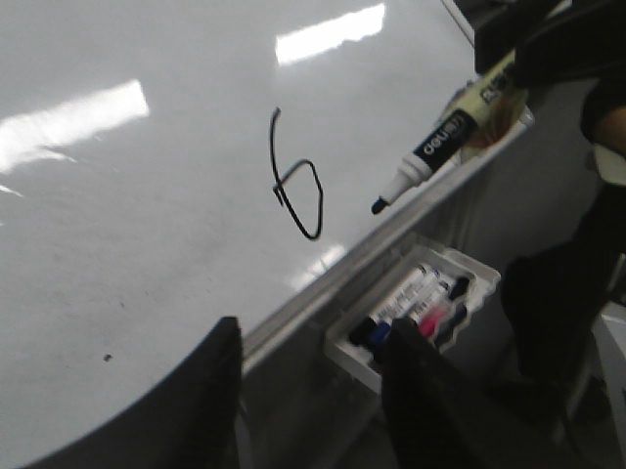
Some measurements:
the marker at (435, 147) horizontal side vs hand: right
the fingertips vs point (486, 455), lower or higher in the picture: higher
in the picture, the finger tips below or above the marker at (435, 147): below
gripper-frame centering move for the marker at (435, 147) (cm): 5.2 right; 2.8 up
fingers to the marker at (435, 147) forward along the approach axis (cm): 9.9
